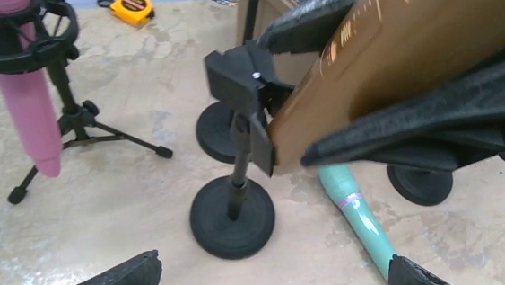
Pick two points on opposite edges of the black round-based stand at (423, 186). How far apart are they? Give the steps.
Real size ≈ 9.8 cm
Endpoints: (392, 183), (451, 190)
Size in the image = sqrt((451 - 392)^2 + (190 - 183)^2) = 59 px
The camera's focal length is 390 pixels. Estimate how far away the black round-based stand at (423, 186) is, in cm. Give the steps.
Distance from the camera = focal length * real size / size in the image = 390 * 9.8 / 59 = 64.8 cm
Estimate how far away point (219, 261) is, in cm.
48.8
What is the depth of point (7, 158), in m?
0.487
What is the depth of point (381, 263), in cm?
51.4
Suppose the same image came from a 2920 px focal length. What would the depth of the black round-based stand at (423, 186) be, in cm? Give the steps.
Distance from the camera = focal length * real size / size in the image = 2920 * 9.8 / 59 = 485.0 cm
